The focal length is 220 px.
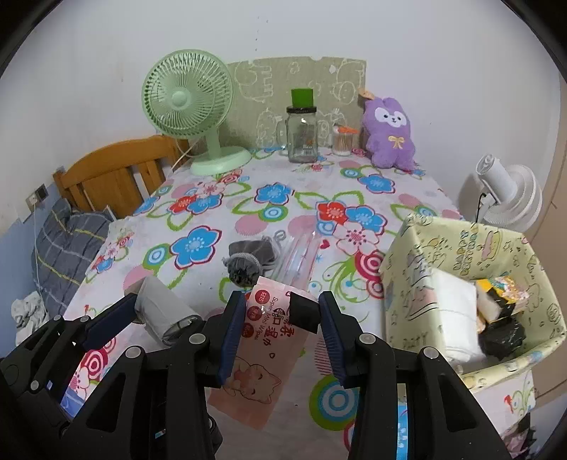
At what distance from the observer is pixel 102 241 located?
656 millimetres

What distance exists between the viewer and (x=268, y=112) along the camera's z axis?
0.552 metres

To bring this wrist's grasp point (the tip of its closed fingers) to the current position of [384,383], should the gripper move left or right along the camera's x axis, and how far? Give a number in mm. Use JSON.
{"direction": "right", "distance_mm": 31}

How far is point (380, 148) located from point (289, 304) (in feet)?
1.611

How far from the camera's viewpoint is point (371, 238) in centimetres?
29.9

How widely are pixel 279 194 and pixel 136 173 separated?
66.6 centimetres

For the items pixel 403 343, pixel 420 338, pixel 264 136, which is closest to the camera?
pixel 420 338

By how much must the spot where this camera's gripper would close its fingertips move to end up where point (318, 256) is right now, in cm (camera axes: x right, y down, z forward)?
(4.6, -1.9, 15.4)

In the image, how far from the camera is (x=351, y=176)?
1.476 ft

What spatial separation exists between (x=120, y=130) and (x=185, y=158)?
33.4 cm

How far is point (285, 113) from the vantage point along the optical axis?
552 millimetres

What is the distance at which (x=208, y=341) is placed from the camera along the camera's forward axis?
0.074m

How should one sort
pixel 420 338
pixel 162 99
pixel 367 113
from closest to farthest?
1. pixel 420 338
2. pixel 162 99
3. pixel 367 113

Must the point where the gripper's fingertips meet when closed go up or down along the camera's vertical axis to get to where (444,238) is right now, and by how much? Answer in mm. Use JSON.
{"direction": "up", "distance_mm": 41}

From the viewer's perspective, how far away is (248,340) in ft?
0.359

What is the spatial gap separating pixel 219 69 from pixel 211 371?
1.549 feet

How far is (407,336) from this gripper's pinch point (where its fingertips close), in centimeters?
10.1

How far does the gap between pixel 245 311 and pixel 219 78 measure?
0.432m

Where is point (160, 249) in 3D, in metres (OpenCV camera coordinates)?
(-0.196, 0.010, 0.315)

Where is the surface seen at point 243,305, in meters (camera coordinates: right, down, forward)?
(-0.020, 0.033, 0.113)

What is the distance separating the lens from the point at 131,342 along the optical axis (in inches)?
7.73

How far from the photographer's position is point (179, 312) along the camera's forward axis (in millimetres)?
111

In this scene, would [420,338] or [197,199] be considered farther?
[197,199]

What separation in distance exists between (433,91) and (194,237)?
0.751 m

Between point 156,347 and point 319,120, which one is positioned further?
point 319,120

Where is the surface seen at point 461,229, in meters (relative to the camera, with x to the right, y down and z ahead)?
(0.180, -0.013, 0.164)

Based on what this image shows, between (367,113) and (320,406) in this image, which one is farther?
(367,113)
